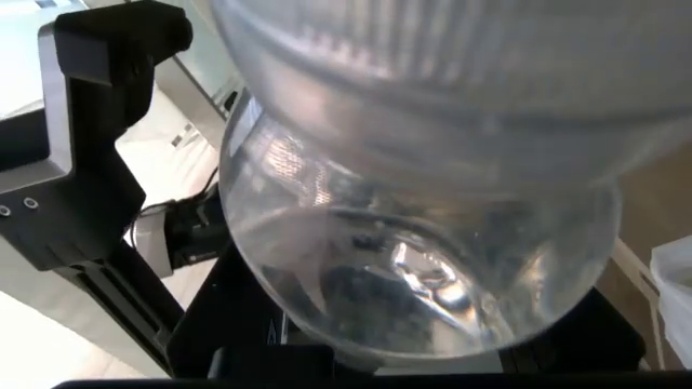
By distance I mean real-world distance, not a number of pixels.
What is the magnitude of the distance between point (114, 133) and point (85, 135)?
0.049 ft

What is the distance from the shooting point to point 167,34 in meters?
0.223

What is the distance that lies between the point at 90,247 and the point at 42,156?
7.2cm

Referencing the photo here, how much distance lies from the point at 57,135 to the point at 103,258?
4.02 inches

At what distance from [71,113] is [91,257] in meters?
0.115

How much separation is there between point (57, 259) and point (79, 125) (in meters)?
0.118

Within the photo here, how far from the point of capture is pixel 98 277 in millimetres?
276

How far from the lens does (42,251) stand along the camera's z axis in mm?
258

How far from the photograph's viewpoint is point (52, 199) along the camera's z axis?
235 millimetres

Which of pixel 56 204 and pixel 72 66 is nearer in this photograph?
pixel 72 66

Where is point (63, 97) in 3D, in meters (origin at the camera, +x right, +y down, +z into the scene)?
(-0.160, -0.055, 0.199)

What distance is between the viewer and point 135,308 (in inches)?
11.66

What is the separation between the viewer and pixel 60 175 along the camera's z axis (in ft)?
0.742

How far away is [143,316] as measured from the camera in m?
0.300

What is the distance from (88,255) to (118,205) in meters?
0.045

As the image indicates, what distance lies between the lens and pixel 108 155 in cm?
24.1

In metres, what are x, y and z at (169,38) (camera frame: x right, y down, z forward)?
(-0.113, -0.100, 0.225)

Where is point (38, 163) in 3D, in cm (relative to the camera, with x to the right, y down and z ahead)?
(-19.8, -1.9, 22.6)

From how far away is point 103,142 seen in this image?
22.9 cm
